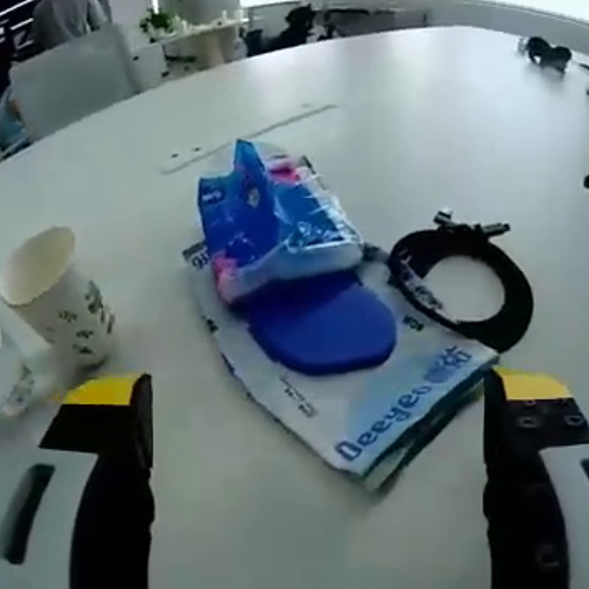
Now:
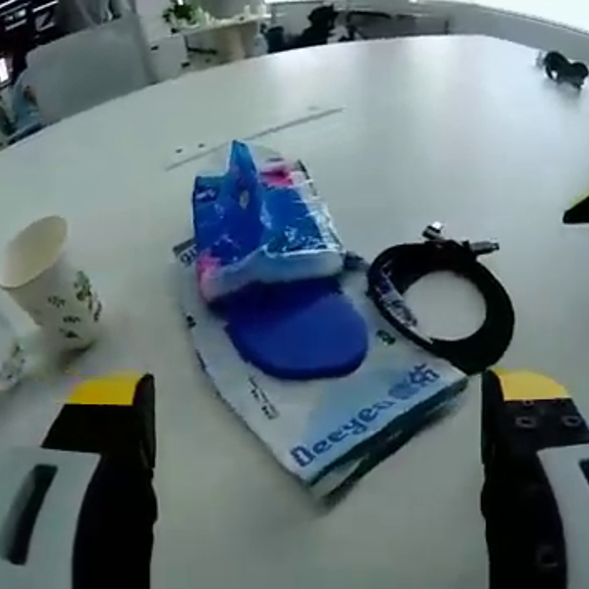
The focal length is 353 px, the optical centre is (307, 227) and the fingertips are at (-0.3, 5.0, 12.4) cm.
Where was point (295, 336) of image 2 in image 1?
[321, 331]
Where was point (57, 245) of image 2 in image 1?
[64, 256]
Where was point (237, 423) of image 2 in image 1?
[273, 424]
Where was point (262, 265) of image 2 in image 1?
[280, 262]
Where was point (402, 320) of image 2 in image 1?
[428, 305]
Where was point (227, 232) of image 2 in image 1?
[241, 230]
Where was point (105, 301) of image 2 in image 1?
[117, 312]
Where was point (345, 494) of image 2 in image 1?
[393, 484]
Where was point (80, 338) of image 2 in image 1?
[94, 353]
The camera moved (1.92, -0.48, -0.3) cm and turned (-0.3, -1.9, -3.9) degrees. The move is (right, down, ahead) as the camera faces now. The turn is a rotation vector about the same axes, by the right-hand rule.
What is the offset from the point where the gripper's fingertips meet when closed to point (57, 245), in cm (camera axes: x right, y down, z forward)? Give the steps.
Same point in image 1: (64, 256)
Lens distortion: too large to triangulate
Depth by eye ~ 19.9 cm
Right of the camera ~ -17.4 cm
Down from the camera ~ 1.2 cm
Offset = (right, down, depth) - fingertips = (-17.4, 1.2, 19.9) - (-0.3, 5.0, 12.4) = (-17.1, -3.8, 7.5) cm
Between the fingers? no
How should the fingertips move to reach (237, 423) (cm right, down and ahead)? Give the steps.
Same point in image 1: (273, 424)
Lens distortion: too large to triangulate
Depth by eye ~ 17.6 cm
Right of the camera ~ -4.0 cm
Down from the camera ~ 11.2 cm
Offset = (right, down, depth) - fingertips = (-4.0, 11.2, 17.6) - (-0.3, 5.0, 12.4) = (-3.7, 6.2, 5.2) cm
Between the fingers? no
